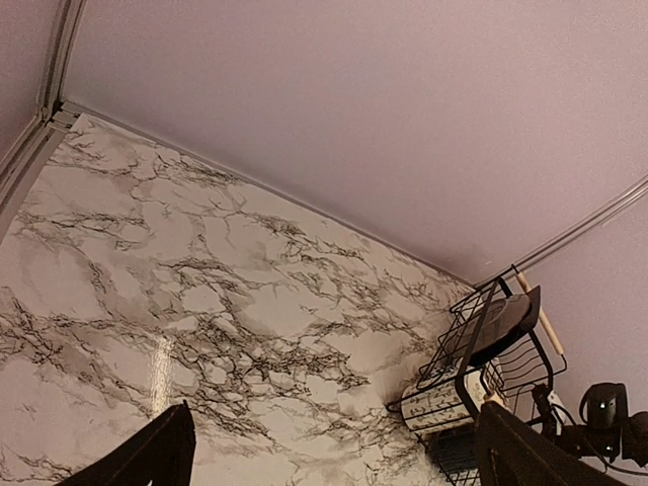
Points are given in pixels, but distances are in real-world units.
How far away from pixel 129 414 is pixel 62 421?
0.07 metres

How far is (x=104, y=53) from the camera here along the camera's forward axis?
0.37 metres

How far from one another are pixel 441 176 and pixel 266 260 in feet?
1.24

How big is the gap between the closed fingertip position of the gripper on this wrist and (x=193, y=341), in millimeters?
331

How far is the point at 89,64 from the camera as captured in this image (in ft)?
1.23

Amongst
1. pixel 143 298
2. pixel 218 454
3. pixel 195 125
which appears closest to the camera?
pixel 218 454

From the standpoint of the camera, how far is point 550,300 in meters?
0.85

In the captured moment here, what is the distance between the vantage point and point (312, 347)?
487 mm

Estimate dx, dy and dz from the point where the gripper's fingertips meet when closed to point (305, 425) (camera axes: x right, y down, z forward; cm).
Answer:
(-3.4, 17.7, 31.5)

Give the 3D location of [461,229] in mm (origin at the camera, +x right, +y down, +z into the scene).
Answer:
(316, -49, 786)

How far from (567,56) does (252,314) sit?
2.161 feet

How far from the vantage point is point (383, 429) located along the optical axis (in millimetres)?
485

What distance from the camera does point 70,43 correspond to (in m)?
0.33

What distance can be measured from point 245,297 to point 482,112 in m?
0.49

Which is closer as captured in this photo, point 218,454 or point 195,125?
point 218,454

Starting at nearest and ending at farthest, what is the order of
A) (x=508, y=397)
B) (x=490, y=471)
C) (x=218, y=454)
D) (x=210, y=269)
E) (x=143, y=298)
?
(x=490, y=471)
(x=218, y=454)
(x=143, y=298)
(x=210, y=269)
(x=508, y=397)

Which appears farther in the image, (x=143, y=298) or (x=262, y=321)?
(x=262, y=321)

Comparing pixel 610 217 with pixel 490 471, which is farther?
pixel 610 217

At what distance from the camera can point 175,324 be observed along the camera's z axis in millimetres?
370

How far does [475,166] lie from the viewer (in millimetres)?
625

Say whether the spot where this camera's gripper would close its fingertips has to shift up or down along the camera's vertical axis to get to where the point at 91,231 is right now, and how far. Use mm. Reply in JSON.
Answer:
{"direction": "up", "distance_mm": 76}

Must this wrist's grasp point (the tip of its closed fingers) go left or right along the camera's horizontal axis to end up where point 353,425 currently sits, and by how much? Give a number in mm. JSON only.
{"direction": "right", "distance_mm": 33}

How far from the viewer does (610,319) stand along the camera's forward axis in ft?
2.25

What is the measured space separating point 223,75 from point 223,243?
24.9cm

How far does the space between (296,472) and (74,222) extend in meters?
0.41

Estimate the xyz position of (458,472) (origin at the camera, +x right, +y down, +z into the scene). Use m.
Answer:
(0.220, 0.384, 0.476)

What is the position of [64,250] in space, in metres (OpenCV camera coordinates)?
(-0.309, 0.001, 0.314)
